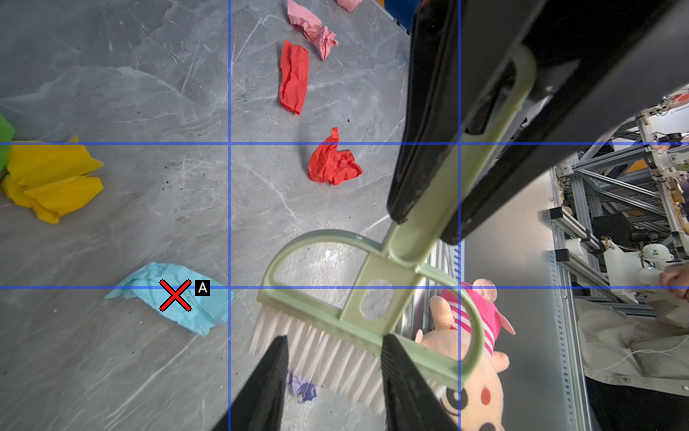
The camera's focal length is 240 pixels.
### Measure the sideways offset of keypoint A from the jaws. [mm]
129 millimetres to the left

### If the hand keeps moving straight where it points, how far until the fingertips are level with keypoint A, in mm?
88 millimetres

